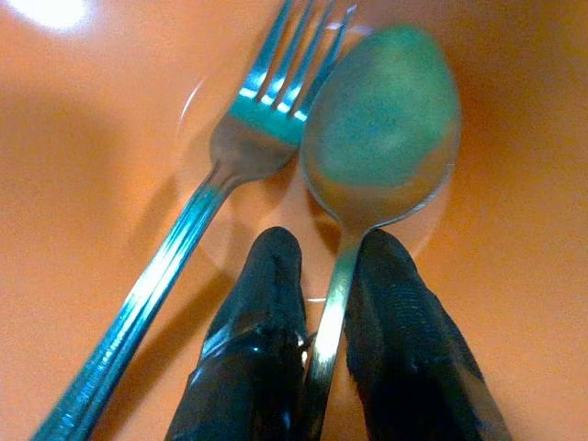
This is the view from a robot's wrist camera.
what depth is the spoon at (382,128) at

4.3 in.

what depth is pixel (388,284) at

2.8 in.

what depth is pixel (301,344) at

2.8 in.

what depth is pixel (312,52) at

4.9 in.

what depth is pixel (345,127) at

4.3 in.

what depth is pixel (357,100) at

4.3 in.

